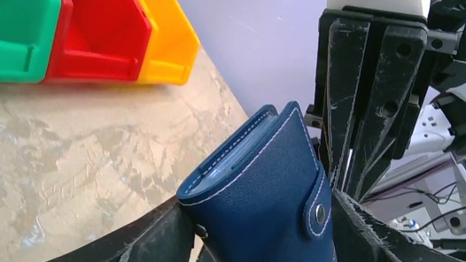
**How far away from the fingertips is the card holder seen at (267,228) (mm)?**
14mm

